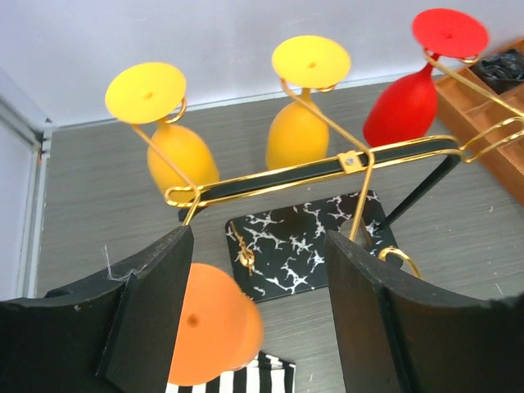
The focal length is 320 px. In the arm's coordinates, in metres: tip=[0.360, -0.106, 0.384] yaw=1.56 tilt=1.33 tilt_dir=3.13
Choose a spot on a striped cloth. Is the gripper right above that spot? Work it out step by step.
Striped cloth: at (268, 374)
Spot straight below the gripper: (262, 314)
Offset right in the picture ≈ 0.008 m
Offset up in the picture ≈ -0.080 m
Picture right, in the arm's axes = (cos(yaw), sin(yaw)) = (cos(1.56), sin(1.56)) = (0.011, 1.000)
Picture up, in the arm's axes = (-sin(yaw), cos(yaw)) = (-1.000, 0.011)
Move = offset right × picture right + offset up × picture up = 0.008 × (0.011, 1.000) + (-0.080) × (-1.000, 0.011) = (0.080, 0.007) m
Goal = tip + move = (0.360, -0.106) + (0.080, 0.007) = (0.440, -0.099) m
Length of the move = √(0.080² + 0.007²) = 0.080 m
Lined up (within 0.02 m)? 0.080 ≥ 0.02, so no
